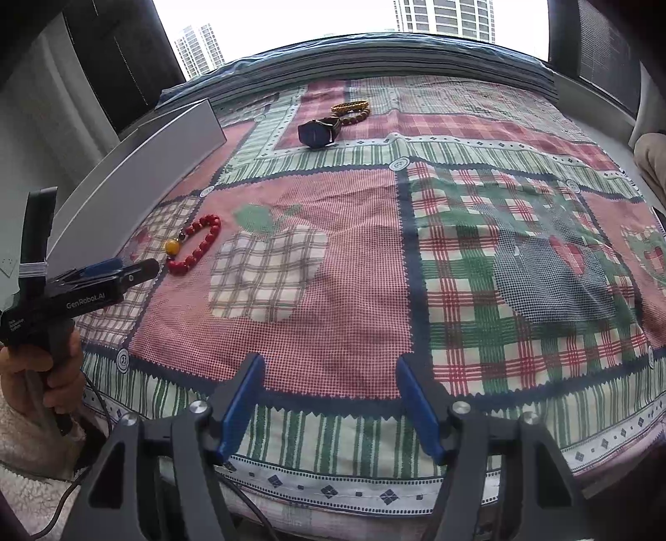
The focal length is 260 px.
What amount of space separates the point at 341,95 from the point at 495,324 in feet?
1.629

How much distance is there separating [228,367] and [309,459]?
3.22 inches

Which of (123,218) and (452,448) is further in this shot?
(123,218)

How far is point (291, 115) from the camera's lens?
39.7 cm

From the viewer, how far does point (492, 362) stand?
0.430 ft

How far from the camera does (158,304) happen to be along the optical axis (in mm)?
205

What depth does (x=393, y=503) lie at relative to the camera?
95 mm

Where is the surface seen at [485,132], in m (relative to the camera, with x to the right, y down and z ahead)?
(0.223, -0.221, 0.264)

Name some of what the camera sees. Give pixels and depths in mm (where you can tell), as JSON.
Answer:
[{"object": "checked quilt", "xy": [478, 233], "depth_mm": 175}, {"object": "brown bead bracelets", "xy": [353, 111]}, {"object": "dark blue round watch", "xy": [317, 133], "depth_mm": 284}]

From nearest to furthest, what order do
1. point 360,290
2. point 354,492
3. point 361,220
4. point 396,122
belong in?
point 354,492 < point 360,290 < point 361,220 < point 396,122

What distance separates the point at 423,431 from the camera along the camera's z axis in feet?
0.248

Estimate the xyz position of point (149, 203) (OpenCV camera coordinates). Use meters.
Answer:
(-0.279, -0.131, 0.311)

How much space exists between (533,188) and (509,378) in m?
0.214

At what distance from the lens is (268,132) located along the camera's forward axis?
368mm

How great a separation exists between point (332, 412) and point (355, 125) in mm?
366

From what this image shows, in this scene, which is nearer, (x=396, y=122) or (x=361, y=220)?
(x=361, y=220)

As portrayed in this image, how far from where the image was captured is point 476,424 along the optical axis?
0.062 metres

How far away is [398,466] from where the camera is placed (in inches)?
4.26
